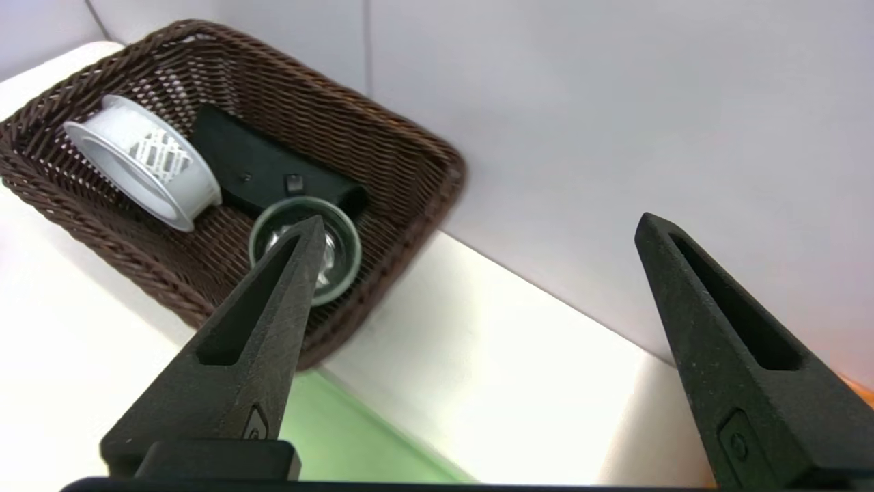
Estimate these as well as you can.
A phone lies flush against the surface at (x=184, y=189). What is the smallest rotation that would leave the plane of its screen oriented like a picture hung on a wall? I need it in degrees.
17 degrees
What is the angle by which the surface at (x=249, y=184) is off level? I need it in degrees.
17 degrees
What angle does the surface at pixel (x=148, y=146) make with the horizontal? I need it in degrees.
27 degrees
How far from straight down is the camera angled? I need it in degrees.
34 degrees
